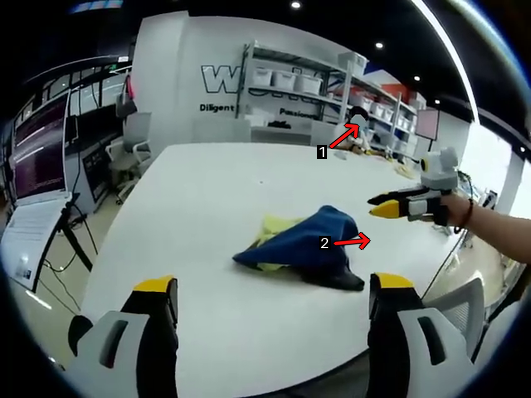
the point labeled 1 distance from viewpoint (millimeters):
1523
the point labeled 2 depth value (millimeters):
418
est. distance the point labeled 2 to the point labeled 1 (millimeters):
1527
